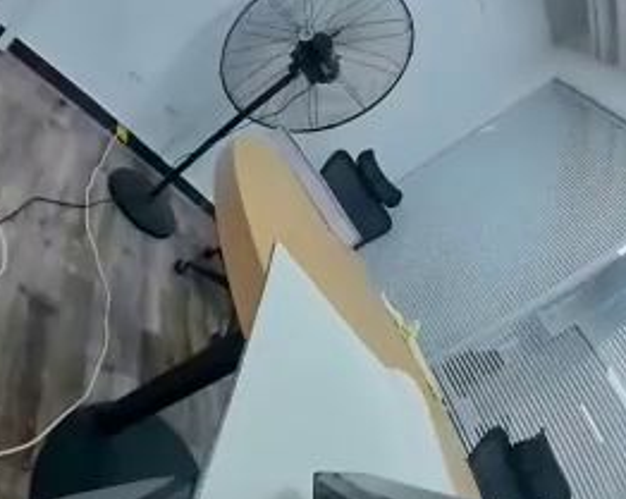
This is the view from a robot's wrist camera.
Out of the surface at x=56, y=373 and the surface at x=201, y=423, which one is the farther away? surface at x=201, y=423
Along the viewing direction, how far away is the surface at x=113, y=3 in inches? 53.4
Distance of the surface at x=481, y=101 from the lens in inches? 86.3
